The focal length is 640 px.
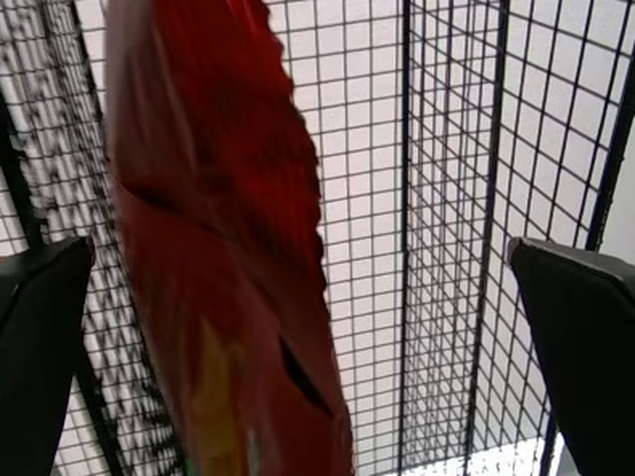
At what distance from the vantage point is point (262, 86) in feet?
0.305

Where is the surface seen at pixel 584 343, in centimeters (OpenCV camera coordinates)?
(3.6, 1.4, 8.9)

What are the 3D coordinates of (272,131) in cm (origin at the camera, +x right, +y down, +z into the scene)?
(-0.7, -1.6, 9.5)

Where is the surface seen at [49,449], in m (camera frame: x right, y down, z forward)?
(-0.036, 0.028, 0.081)

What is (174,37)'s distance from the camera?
8.6 centimetres

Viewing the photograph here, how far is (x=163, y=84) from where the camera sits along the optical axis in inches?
3.44

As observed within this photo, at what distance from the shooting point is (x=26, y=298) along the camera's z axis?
74mm

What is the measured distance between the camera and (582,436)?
0.090 metres

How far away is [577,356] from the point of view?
91 mm

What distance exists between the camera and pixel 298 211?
0.325ft

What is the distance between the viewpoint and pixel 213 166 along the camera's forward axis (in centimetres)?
9.2

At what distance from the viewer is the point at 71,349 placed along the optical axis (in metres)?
0.093
